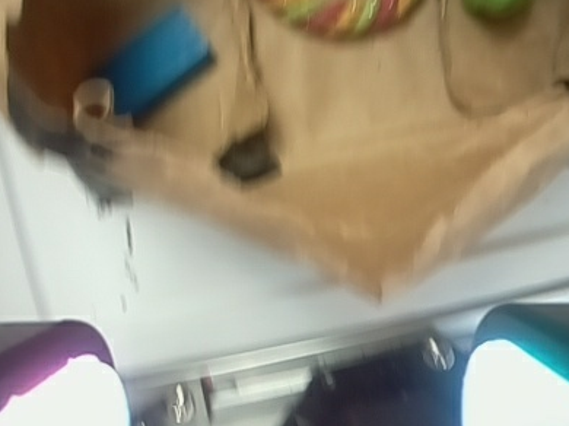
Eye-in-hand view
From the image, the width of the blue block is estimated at 3.8 centimetres.
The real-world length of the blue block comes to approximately 6.1 centimetres.
